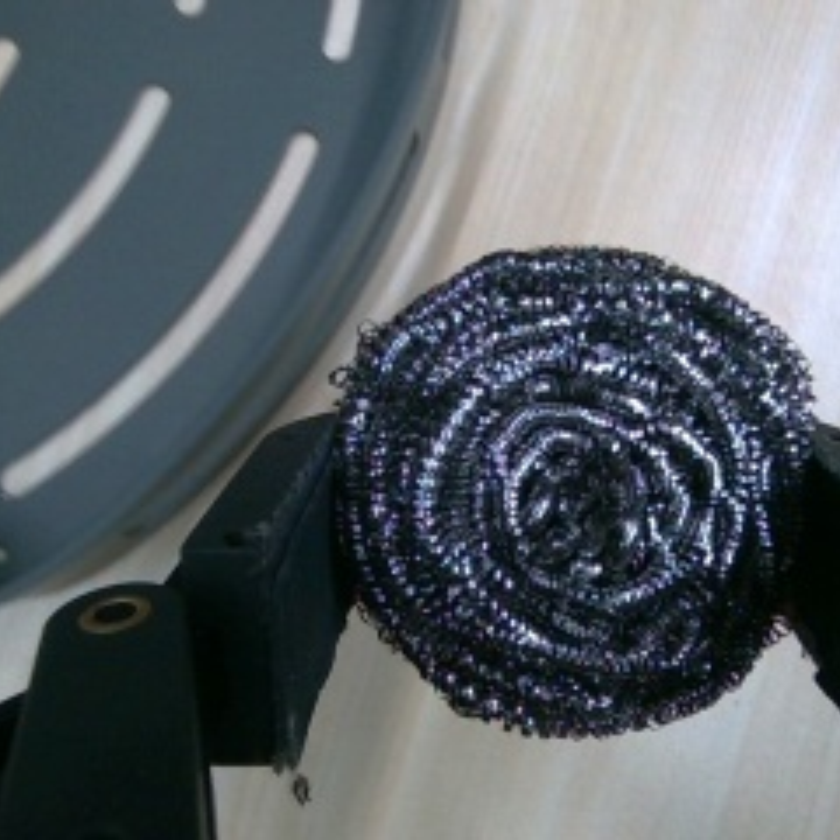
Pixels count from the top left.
Measure the width of the round steel-wool scourer @ [575, 442] from the image. 0.053 m
What distance separates the round steel-wool scourer @ [575, 442] from the camera? 0.083 m
Give the depth of the dark grey quarter-round slotted tray @ [75, 187] relative to the camera. 0.193 m
